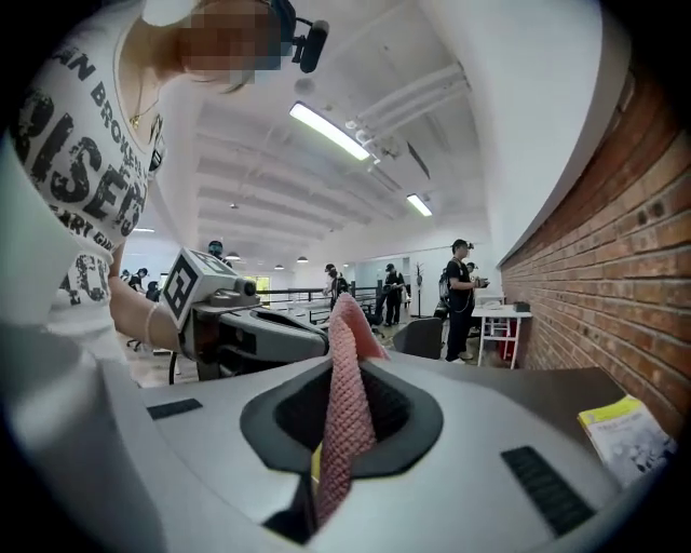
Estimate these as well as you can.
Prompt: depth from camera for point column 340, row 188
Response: 356.8cm

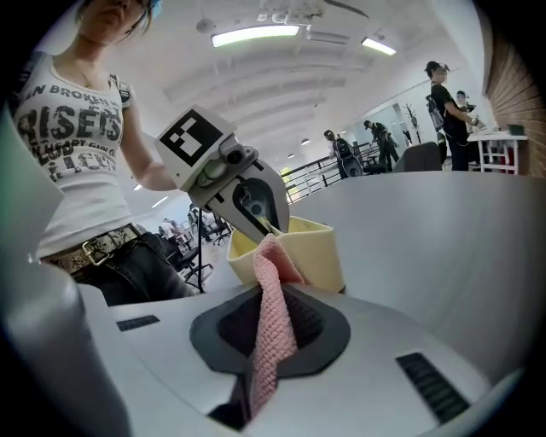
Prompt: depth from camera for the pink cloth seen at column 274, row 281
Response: 9.7cm

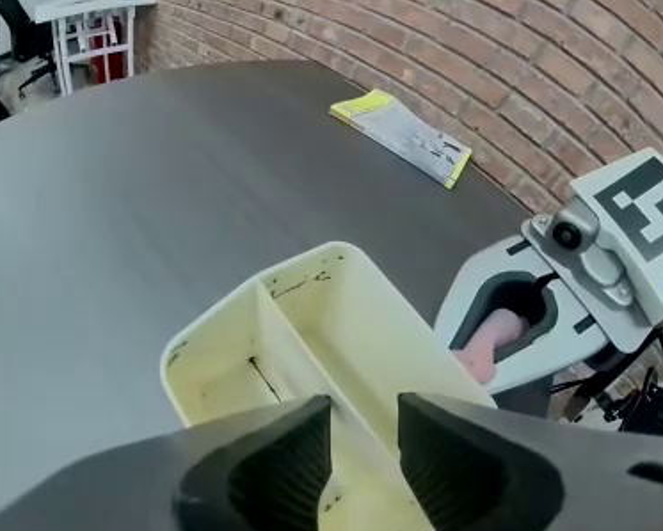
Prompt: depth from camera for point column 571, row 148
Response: 38.0cm

